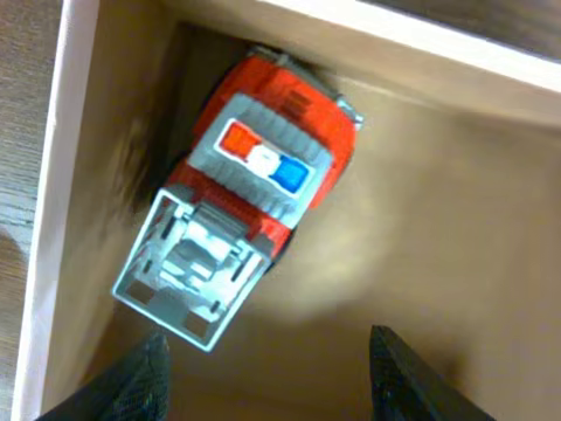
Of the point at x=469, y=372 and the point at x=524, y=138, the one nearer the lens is the point at x=524, y=138.
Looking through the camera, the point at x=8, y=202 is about 0.196 m away.
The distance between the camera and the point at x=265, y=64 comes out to 0.127 m.
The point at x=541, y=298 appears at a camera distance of 0.210 m.
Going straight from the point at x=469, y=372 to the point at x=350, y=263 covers 0.095 m.
